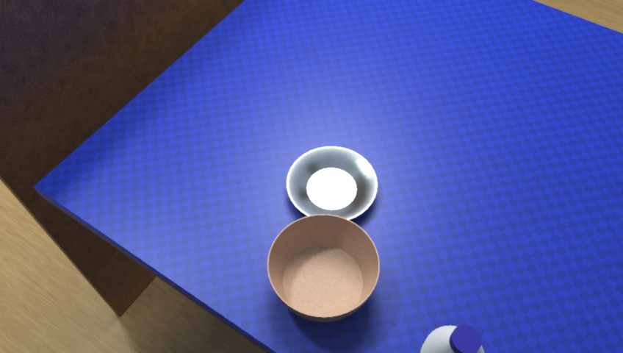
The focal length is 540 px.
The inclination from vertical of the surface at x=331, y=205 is 89 deg.
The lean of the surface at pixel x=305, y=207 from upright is 59 deg.
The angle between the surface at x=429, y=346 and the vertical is 28 deg.
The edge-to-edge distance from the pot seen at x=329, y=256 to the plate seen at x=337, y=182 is 21 mm.
